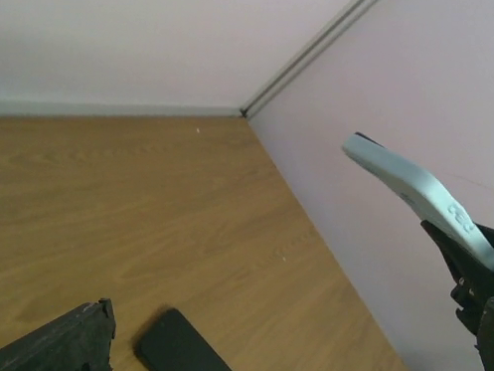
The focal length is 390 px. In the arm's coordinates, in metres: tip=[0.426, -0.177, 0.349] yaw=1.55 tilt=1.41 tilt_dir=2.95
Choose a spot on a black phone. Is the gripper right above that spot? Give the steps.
Black phone: at (174, 351)
Where the gripper would land: below the picture
Gap right in the picture ≈ 0.140 m
Gap up in the picture ≈ 0.165 m
Picture right, in the arm's axes = (cos(yaw), sin(yaw)) = (cos(1.55), sin(1.55)) = (0.021, 1.000)
Picture up, in the arm's axes = (-sin(yaw), cos(yaw)) = (-1.000, 0.021)
Move = gap right × picture right + gap up × picture up = 0.140 × (0.021, 1.000) + 0.165 × (-1.000, 0.021) = (-0.162, 0.143) m
New position = tip + move = (0.426, -0.177) + (-0.162, 0.143) = (0.264, -0.034) m
Length of the move = √((-0.162)² + 0.143²) = 0.216 m
Lined up (within 0.02 m)? 0.216 ≥ 0.02, so no
